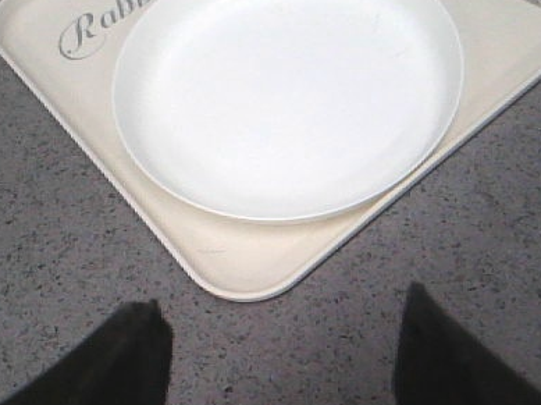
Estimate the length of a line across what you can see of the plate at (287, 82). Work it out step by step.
True size: about 18.2 cm
Edge pixels: (113, 84), (461, 84)
Apparent size = 461 - 113 = 348 px
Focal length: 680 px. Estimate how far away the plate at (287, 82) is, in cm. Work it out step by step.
Depth = focal length * true size / apparent size = 680 * 18.2 / 348 = 35.6 cm
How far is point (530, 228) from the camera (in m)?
0.317
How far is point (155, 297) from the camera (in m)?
0.321
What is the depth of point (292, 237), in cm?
32.5
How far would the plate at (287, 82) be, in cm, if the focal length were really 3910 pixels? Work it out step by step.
Depth = focal length * true size / apparent size = 3910 * 18.2 / 348 = 204.5 cm
